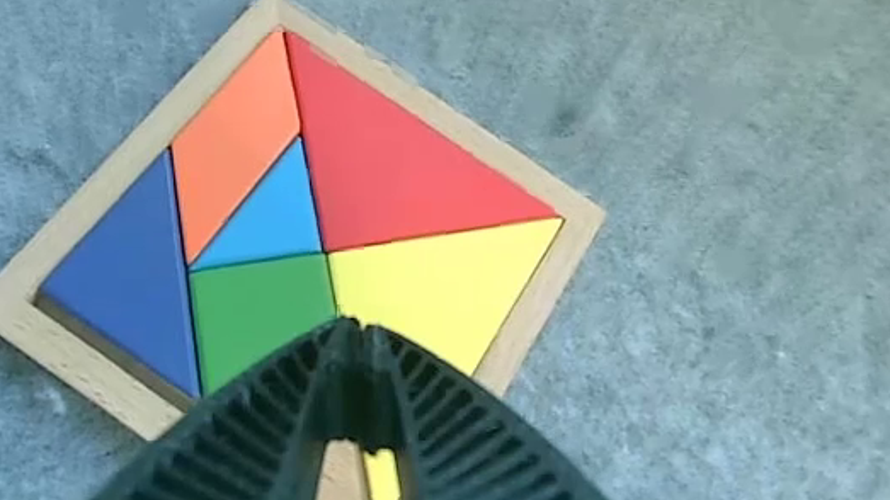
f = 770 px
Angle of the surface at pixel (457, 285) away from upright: 88°
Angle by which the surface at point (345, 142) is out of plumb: 89°
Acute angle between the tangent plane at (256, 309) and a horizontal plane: 1°
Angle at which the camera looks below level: 68°
